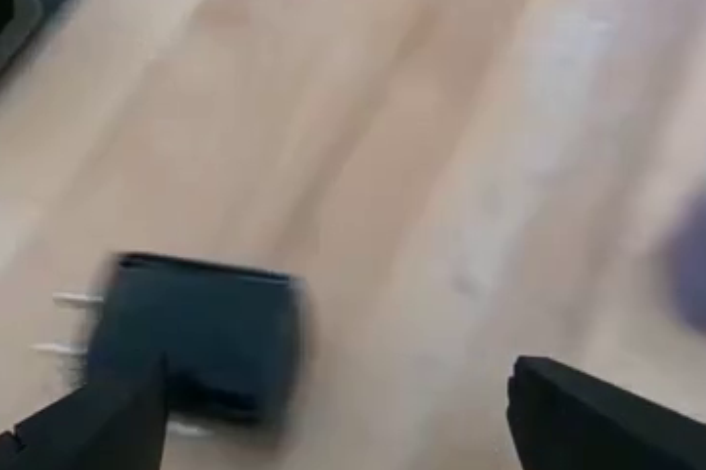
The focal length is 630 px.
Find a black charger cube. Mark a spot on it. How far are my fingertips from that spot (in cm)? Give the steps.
Where the fingertips would meet: at (334, 379), depth ≈ 10.9 cm
Black charger cube: at (199, 316), depth ≈ 11.6 cm
Ahead = object depth - fingertip depth = 11.6 - 10.9 = 0.7 cm
Right of the fingertips ≈ -2.4 cm
Down from the fingertips ≈ -1.0 cm
Total distance = √(ahead² + right² + down²) = √(0.7² + (-2.4)² + (-1.0)²) = 2.7 cm
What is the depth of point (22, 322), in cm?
15.8
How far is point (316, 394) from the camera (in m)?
0.136
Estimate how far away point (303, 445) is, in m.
0.132
